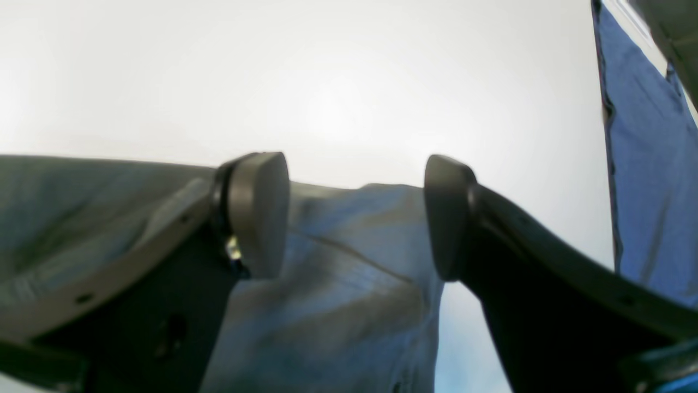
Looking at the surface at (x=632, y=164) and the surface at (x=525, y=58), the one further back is the surface at (x=632, y=164).
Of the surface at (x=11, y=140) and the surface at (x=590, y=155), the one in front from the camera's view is the surface at (x=11, y=140).
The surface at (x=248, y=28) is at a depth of 199 millimeters.
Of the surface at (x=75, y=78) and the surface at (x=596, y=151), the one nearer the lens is the surface at (x=75, y=78).
